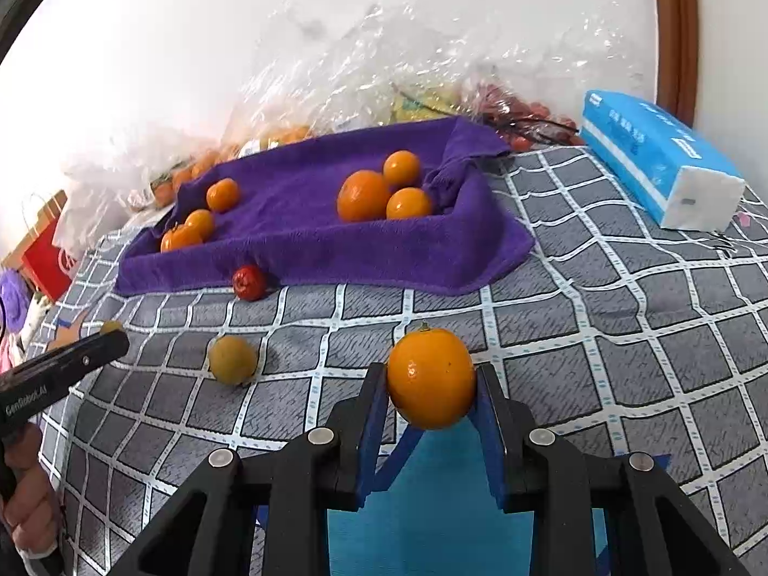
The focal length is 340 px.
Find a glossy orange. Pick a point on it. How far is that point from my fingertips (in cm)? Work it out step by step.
Where the fingertips would meet: pixel (433, 380), depth ≈ 12.9 cm
Glossy orange: pixel (429, 368), depth ≈ 10.2 cm
Forward = object depth - fingertip depth = 10.2 - 12.9 = -2.7 cm
Right of the fingertips ≈ -0.2 cm
Down from the fingertips ≈ -1.2 cm
Total distance = √(forward² + right² + down²) = √((-2.7)² + (-0.2)² + (-1.2)²) = 3.0 cm
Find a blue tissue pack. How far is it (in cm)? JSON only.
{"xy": [689, 187], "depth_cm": 17.0}
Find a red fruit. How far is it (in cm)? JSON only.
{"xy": [248, 282], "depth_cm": 19.6}
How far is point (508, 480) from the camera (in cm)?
6.3
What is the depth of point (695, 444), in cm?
9.5
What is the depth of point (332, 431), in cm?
7.4
